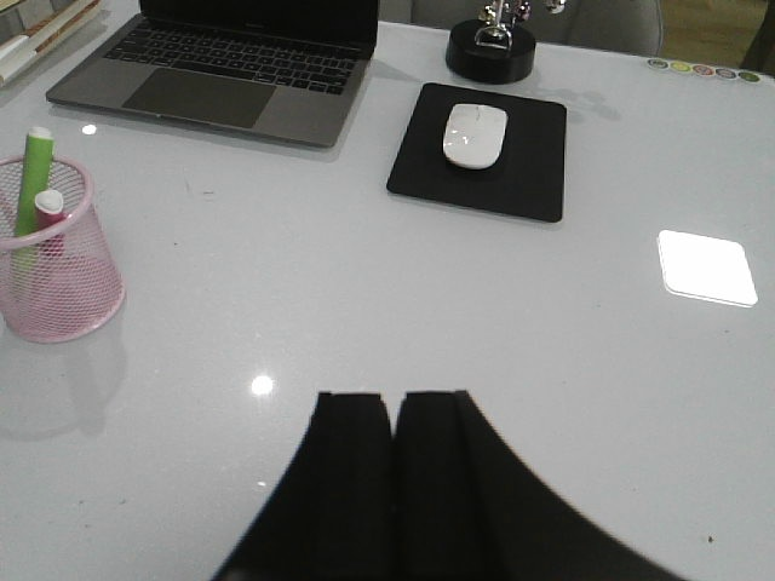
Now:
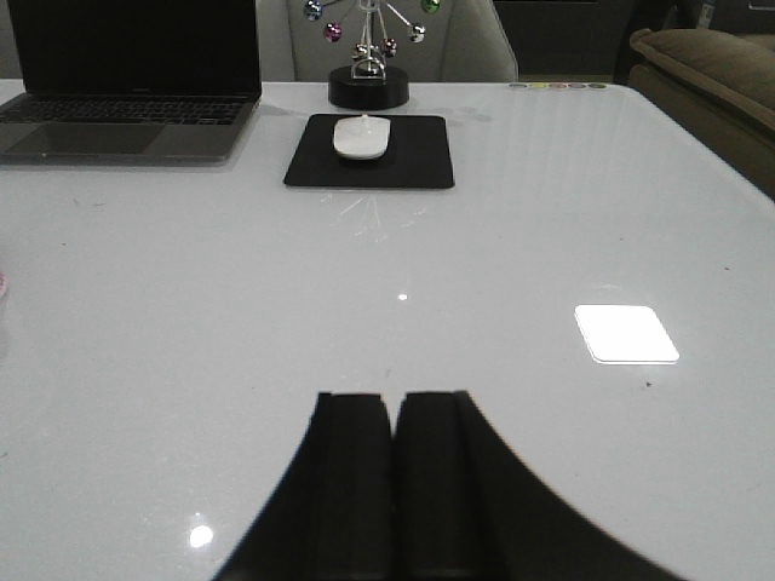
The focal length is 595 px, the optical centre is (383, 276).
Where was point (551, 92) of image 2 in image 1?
[693, 80]
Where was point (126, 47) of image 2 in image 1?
out of view
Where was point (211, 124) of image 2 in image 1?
[321, 90]
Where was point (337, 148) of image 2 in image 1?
[446, 151]
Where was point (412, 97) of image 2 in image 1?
[536, 68]
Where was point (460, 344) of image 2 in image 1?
[536, 446]
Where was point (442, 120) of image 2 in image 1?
[563, 110]
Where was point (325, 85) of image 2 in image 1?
[444, 35]
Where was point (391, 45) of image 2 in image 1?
[525, 9]
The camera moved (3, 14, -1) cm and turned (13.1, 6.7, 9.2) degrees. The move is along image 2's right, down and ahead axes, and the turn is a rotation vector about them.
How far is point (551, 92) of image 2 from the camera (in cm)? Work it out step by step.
In image 1: (693, 80)
Lens distortion: small
Corrected for the turn = (693, 80) rotated by (-13.1, -6.7, -9.2) degrees = (575, 191)
Shift in y = 191 - 92 = 99 px
Pixels from centre = 191 - 276 = -85 px
Depth = (focal length × move down - pixels from centre × move ahead) / shift = (595 × 14 - (-85) × (-1)) / 99 = (8330 - 85) / 99 = 8245 / 99 = 83.3 cm
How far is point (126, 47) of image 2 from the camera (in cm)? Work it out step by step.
In image 1: out of view, so can't triangulate
Depth by eye ≈ 74.8 cm
